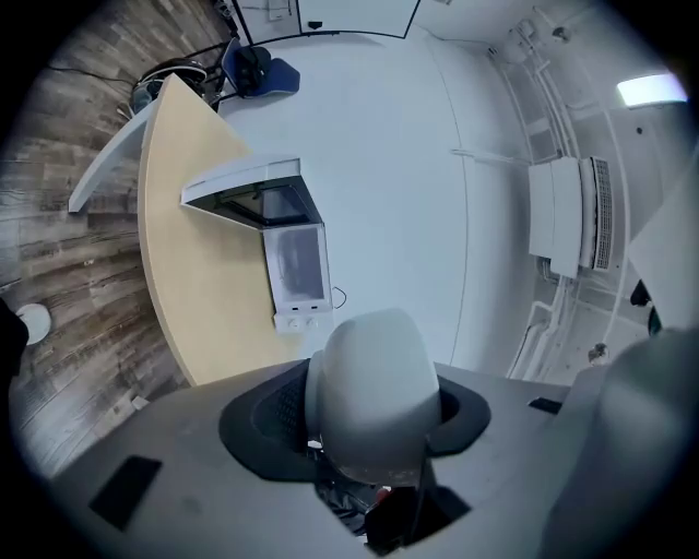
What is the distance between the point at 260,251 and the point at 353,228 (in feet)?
2.259

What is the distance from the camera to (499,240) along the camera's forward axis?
1205 mm

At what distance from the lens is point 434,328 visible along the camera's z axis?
1.343m

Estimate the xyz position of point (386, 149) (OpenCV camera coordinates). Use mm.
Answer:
(239, -905, 968)

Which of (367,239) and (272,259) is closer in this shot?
(272,259)

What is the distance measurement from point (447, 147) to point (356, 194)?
851 millimetres

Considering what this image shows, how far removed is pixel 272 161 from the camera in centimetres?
20.3

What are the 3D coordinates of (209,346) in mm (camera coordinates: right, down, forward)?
(-295, 142, 264)

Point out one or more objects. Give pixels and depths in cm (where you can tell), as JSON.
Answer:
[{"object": "bowl", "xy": [372, 382]}, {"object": "microwave", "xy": [286, 234], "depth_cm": 56.2}]

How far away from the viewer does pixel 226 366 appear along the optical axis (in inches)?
11.98

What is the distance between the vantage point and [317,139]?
917 mm

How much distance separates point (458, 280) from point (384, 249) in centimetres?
70.6

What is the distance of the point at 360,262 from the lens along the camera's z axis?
3.779 ft

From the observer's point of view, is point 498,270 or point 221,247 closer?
point 221,247

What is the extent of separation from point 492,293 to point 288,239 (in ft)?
5.869

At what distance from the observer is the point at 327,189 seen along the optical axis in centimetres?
101.2

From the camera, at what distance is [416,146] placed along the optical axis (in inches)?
38.31

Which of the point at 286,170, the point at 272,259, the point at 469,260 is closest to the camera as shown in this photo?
the point at 286,170
